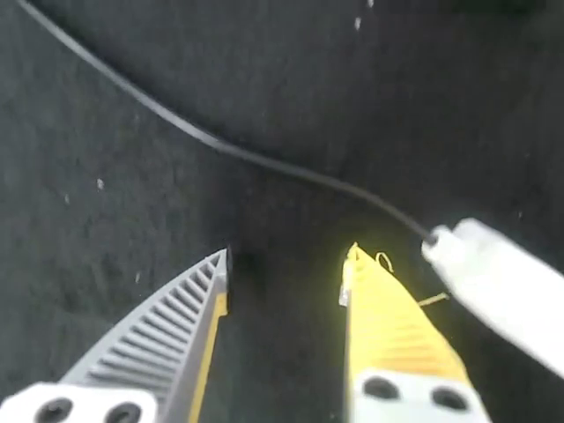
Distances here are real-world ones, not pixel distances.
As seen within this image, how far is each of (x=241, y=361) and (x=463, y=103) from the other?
10.5cm

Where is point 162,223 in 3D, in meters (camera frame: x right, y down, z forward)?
(-0.033, 0.005, 0.121)

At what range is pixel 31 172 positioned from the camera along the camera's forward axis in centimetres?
11.6

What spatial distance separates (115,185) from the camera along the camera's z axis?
0.387 feet

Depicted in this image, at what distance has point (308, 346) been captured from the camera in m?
0.131

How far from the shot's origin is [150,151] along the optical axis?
0.117 metres

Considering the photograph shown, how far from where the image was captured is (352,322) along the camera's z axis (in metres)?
0.094

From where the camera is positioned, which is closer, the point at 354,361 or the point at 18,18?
the point at 354,361

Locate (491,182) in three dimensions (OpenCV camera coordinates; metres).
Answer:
(0.067, -0.007, 0.123)

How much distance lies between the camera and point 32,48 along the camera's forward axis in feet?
0.363

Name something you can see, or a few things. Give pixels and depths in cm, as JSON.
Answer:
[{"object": "tabletop", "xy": [132, 132], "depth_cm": 11.6}]

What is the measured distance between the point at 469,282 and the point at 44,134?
0.419 feet

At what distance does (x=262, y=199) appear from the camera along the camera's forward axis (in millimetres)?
121

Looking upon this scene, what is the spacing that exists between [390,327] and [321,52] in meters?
0.076

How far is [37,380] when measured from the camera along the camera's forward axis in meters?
0.128

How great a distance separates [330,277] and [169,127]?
67 millimetres

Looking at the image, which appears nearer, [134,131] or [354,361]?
[354,361]
